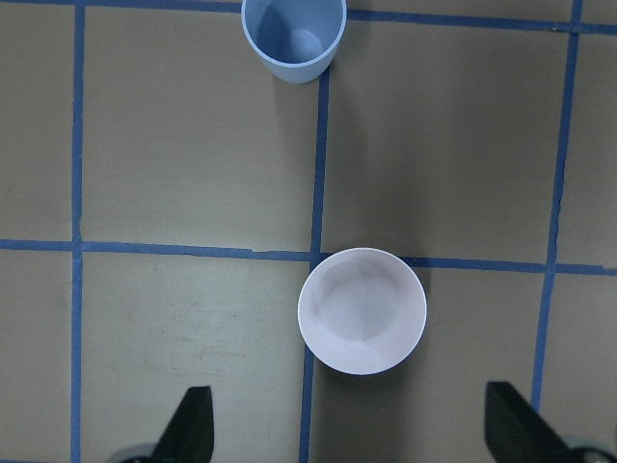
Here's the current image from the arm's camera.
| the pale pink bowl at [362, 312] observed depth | 45.4 cm. |
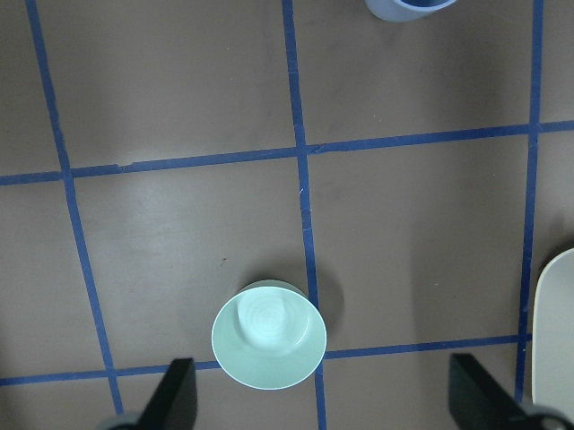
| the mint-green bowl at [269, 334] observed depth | 47.7 cm. |
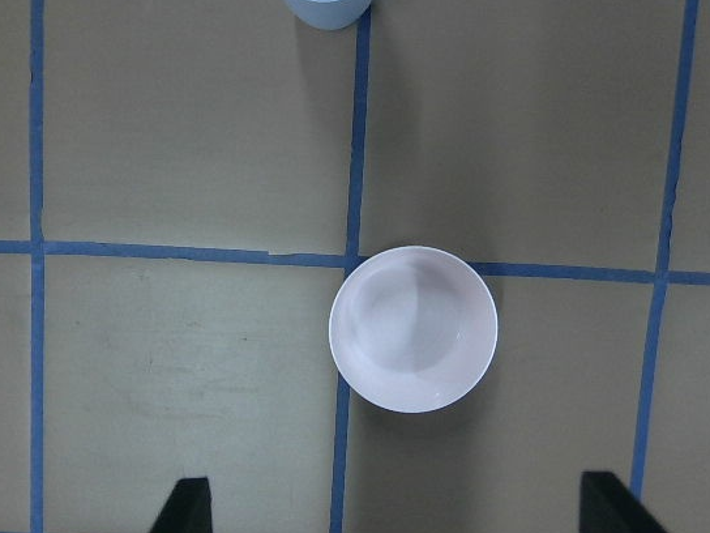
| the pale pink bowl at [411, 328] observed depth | 46.7 cm. |
